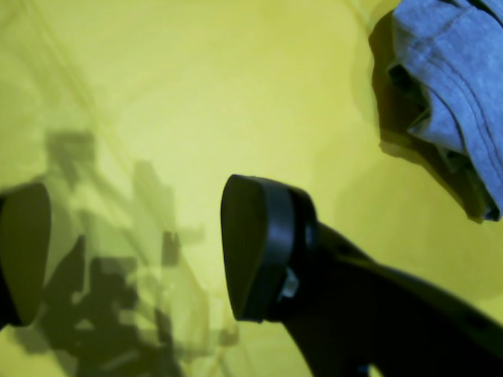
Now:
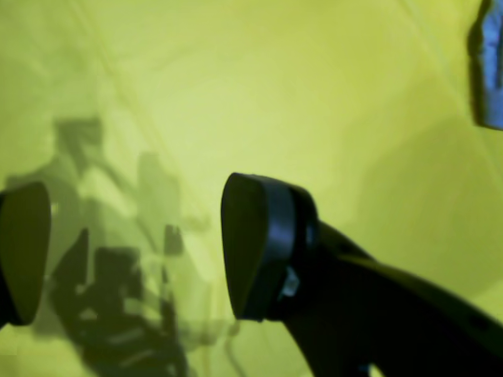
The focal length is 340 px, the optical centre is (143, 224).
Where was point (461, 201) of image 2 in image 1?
[434, 223]
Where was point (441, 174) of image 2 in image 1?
[413, 197]
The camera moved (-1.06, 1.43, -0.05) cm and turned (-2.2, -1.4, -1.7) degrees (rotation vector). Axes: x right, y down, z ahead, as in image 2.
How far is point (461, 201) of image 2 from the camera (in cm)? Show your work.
In image 1: (434, 223)
Lens distortion: small
With the camera's turn undone = (434, 223) rotated by (2.2, 1.4, 1.7) degrees = (449, 219)
Shift in y = 219 - 201 = 18 px
Pixels from centre = 219 - 224 = -5 px
Depth = (focal length * move down - pixels from centre * move ahead) / shift = (340 * 1.43 - (-5) * (-0.05)) / 18 = (486.2 - 0.25) / 18 = 485.95 / 18 = 27.0 cm
